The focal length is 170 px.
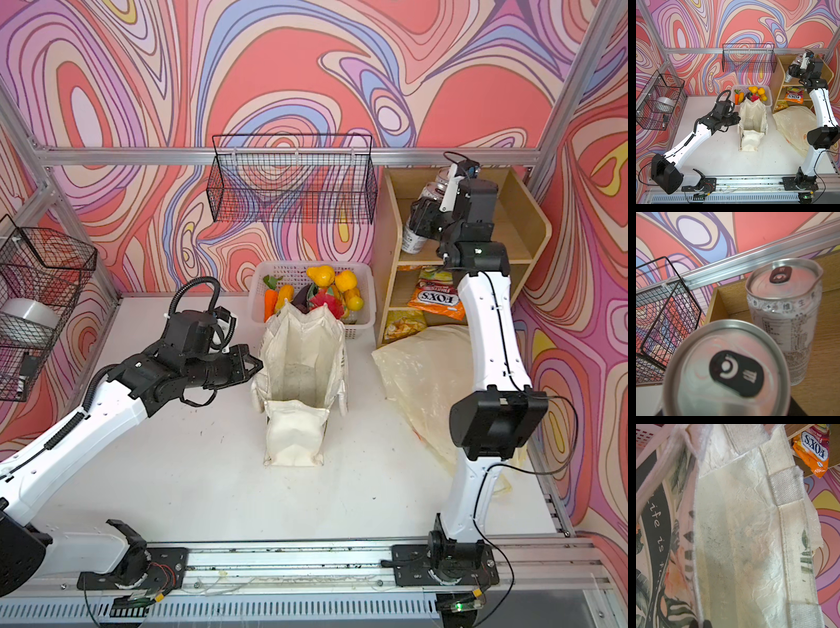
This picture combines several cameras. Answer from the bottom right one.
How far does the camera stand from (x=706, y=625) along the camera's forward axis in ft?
0.27

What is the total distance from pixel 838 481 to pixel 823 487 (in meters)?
0.04

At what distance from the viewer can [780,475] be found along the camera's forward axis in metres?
0.22

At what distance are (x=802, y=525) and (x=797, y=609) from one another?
0.311 feet

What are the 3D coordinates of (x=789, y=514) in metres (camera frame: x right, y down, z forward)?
(0.061, -0.012, 0.234)

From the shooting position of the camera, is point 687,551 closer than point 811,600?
Yes

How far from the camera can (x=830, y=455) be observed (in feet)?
2.00

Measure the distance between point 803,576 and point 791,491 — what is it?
9.7 centimetres

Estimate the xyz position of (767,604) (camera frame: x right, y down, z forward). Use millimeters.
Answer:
(35, 94, 224)

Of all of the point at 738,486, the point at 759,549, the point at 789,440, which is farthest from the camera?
the point at 789,440

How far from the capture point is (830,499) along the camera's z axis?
678 millimetres

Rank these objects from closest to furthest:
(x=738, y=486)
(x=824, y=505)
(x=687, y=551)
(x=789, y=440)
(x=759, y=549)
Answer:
1. (x=687, y=551)
2. (x=738, y=486)
3. (x=759, y=549)
4. (x=789, y=440)
5. (x=824, y=505)

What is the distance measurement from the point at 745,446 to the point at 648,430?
0.523ft

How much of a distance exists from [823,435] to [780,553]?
0.38 m

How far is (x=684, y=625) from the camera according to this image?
8.9 cm

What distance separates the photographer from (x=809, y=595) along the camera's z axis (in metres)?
0.22

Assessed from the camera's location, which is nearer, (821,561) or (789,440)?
(789,440)

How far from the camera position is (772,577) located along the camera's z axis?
0.23m

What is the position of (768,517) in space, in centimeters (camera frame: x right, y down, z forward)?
(3.7, -1.0, 23.6)

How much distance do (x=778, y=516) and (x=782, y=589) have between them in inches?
3.42

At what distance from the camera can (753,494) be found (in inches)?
8.84

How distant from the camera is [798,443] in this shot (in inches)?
16.76

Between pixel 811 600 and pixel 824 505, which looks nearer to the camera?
pixel 811 600
